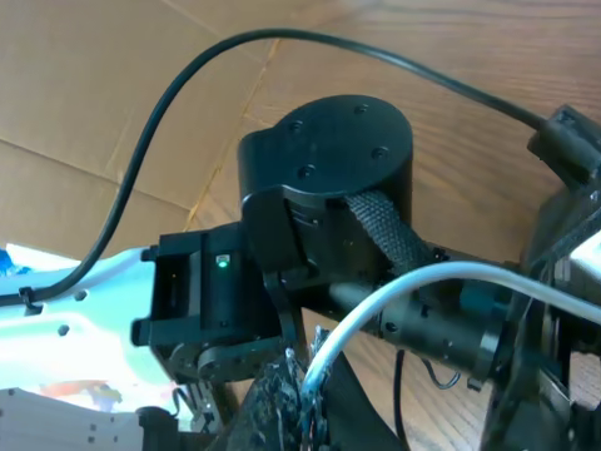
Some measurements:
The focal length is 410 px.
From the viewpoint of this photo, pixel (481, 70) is 16.8 in away.
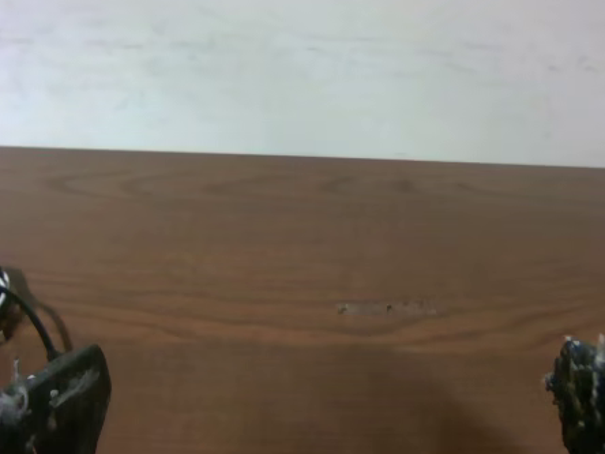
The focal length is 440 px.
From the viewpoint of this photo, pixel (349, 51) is 21.2 in away.
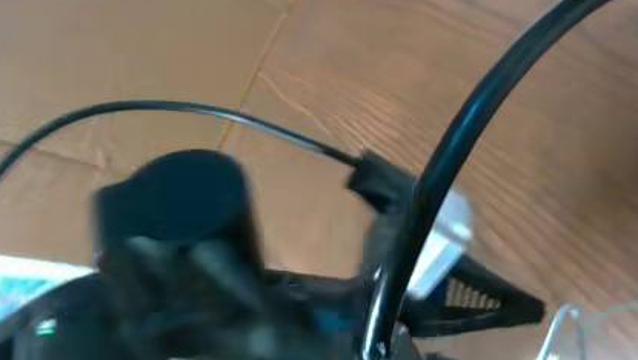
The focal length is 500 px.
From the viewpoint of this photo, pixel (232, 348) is 10.0 in away.
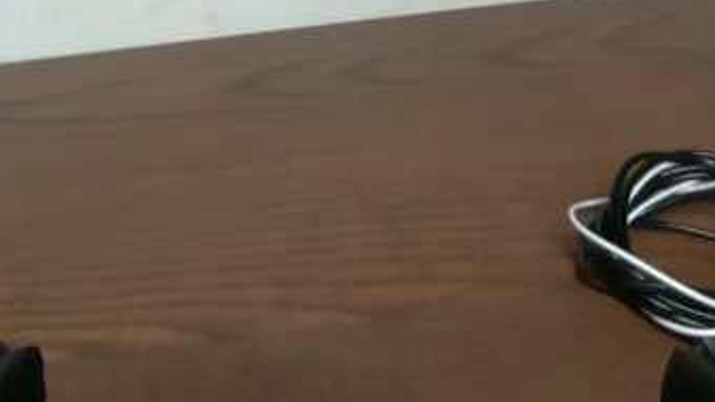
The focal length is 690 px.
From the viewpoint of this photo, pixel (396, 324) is 12.7 in away.
